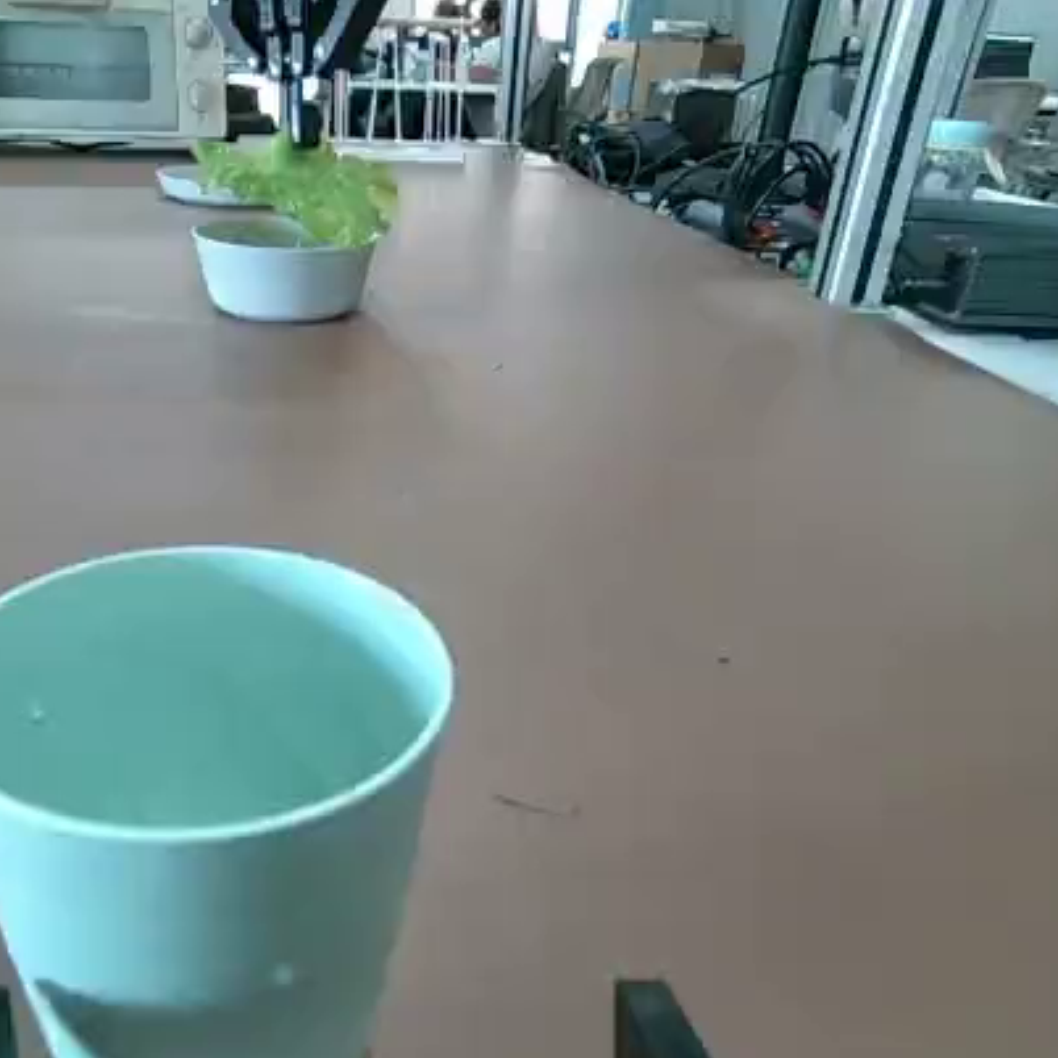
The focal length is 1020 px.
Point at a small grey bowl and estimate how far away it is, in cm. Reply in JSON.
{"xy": [285, 272], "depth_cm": 61.3}
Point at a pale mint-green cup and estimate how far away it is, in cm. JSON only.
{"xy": [188, 848], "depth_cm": 11.9}
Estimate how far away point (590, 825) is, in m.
0.248
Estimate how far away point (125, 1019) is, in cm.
14.3
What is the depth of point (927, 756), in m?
0.278
